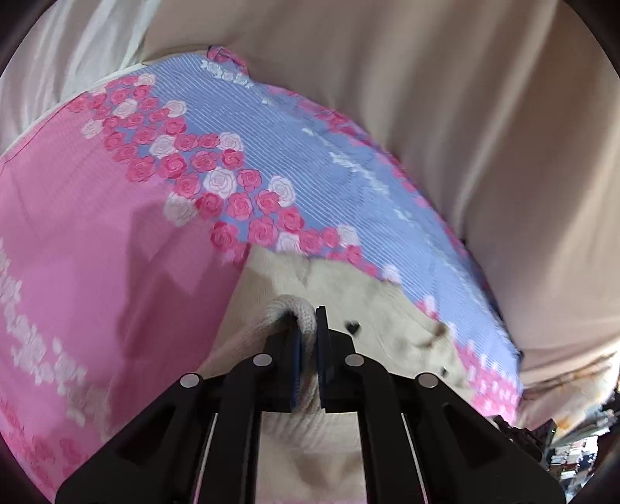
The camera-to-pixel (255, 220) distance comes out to 244 mm.
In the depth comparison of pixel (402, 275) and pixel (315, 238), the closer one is pixel (315, 238).
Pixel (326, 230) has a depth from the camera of 292 mm.
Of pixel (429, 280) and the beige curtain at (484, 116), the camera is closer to the beige curtain at (484, 116).
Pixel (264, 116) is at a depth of 306 mm.
